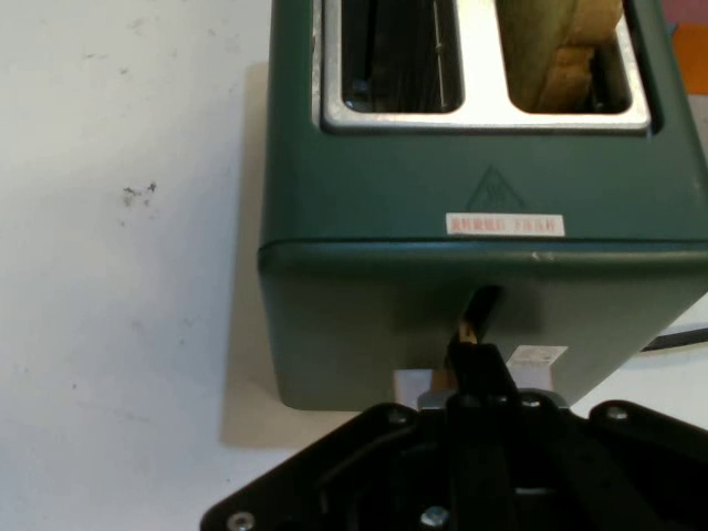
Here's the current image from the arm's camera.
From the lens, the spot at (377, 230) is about 0.17 m away.
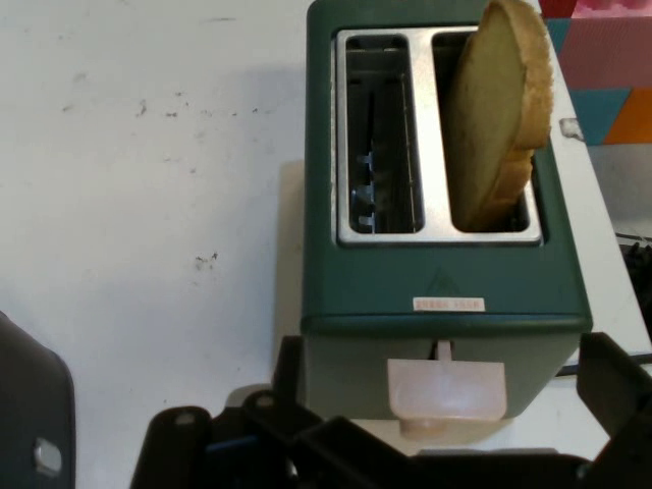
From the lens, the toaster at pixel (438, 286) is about 0.27 m away.
